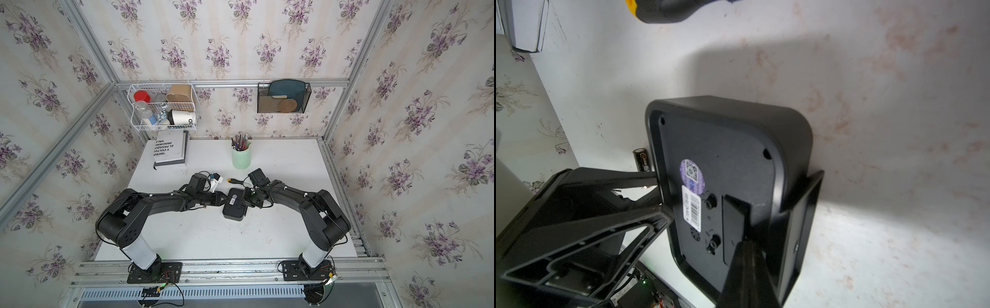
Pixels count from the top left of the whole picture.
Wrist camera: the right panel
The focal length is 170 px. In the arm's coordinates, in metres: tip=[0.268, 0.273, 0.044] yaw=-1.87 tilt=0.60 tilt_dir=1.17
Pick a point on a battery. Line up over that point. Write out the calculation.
Battery: pixel (642, 160)
Where the gripper would land: (776, 209)
Gap right in the image ~ -0.168 m
Gap up in the image ~ -0.007 m (measured parallel to the ground, though from here the point appears above the landing spot)
Image right, in the arm's axes = (cos(yaw), sin(yaw)) = (cos(-1.87), sin(-1.87)) = (-0.295, -0.956)
Image up, in the arm's axes = (-sin(yaw), cos(yaw)) = (0.956, -0.295)
Move = gap right * image right + gap up * image up = -0.168 * (-0.295, -0.956) + (-0.007) * (0.956, -0.295) = (0.043, 0.163) m
New position = tip + move = (0.268, 0.273) + (0.043, 0.163) = (0.311, 0.436) m
Length of the move = sqrt(0.043**2 + 0.163**2) = 0.169 m
Lined up already (within 0.02 m)? 0.169 >= 0.02, so no
